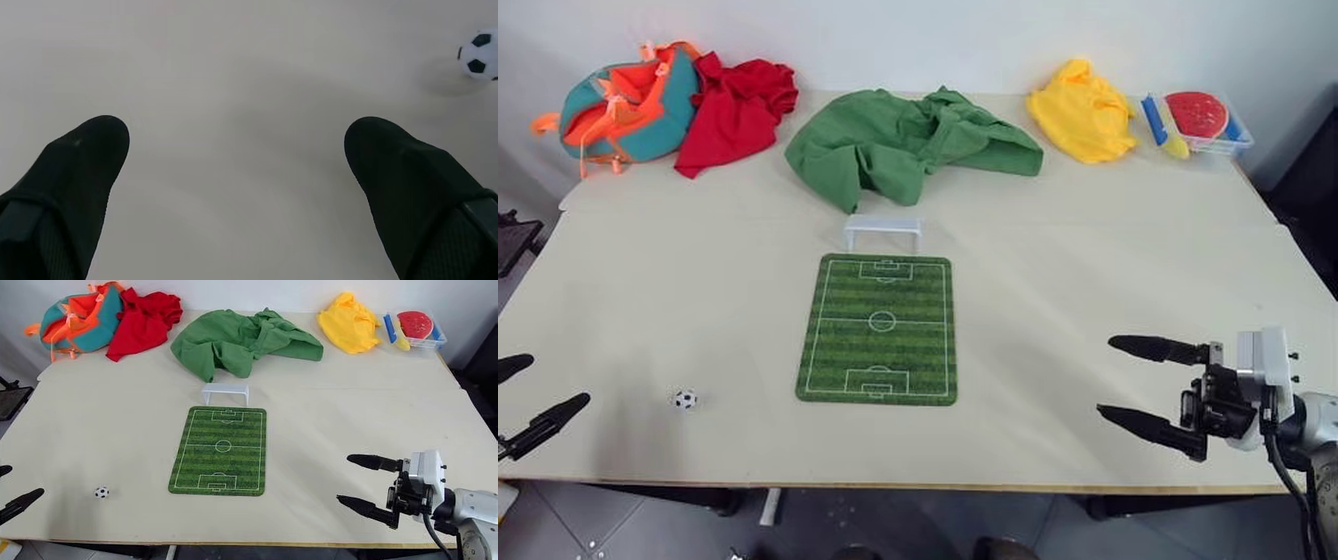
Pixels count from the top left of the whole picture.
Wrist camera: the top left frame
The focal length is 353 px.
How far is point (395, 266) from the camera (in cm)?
7.6
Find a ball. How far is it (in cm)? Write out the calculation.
Position in the image: (480, 55)
Edge pixels: (477, 34), (477, 78)
Apparent span = 78 - 34 = 44 px
True span ~ 2.0 cm
Distance = focal length * true span / apparent span = 353 * 2.0 / 44 = 16.0 cm
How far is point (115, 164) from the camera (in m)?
0.096
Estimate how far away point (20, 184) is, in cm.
6.6
